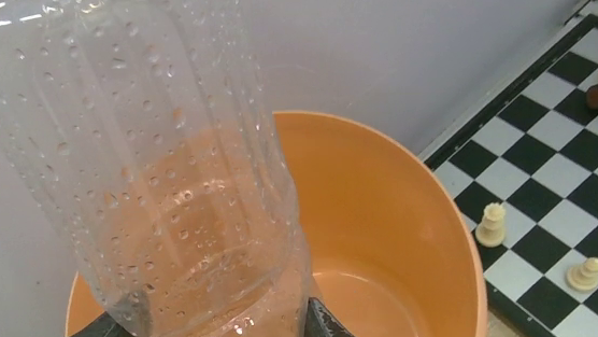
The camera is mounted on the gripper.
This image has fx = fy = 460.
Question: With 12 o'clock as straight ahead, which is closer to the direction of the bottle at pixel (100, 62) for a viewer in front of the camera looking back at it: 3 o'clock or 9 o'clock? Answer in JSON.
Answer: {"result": "3 o'clock"}

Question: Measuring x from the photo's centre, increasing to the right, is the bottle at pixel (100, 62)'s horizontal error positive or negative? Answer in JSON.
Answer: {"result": "negative"}

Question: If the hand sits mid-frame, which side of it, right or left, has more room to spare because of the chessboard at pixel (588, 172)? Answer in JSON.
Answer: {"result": "left"}

